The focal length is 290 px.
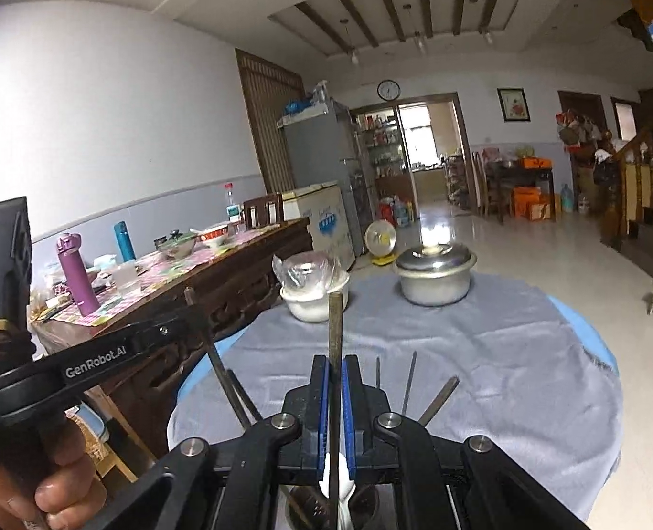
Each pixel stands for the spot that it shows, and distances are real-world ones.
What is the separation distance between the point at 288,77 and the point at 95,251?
3.454m

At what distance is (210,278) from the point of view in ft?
2.340

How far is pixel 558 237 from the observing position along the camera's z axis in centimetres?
256.2

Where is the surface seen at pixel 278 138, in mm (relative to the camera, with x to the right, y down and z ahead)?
(-545, -1441, 3087)

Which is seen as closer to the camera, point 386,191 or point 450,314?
point 450,314

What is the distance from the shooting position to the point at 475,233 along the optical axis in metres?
3.243

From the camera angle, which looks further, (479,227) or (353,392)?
(479,227)

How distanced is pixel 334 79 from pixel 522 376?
5139 millimetres

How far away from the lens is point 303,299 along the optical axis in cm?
68.8

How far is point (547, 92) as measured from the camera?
3122 mm

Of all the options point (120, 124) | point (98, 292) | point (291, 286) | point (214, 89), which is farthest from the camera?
point (214, 89)

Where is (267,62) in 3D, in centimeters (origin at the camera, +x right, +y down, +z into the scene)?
(-72.9, -253.6, 296.2)

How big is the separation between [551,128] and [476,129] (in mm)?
1363

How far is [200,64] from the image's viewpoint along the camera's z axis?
1929 mm

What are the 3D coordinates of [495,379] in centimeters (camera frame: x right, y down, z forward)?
(27.1, 17.9, 38.9)

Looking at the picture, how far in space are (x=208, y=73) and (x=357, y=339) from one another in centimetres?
260.1

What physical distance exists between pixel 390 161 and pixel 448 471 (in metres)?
5.009

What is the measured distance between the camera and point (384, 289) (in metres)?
0.830

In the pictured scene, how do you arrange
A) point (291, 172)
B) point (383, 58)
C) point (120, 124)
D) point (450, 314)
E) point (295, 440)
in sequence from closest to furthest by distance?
point (295, 440) < point (450, 314) < point (120, 124) < point (291, 172) < point (383, 58)

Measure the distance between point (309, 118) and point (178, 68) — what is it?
62.64 inches

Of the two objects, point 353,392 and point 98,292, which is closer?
point 353,392

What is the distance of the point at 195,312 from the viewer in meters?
0.178

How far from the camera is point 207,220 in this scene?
2039 mm
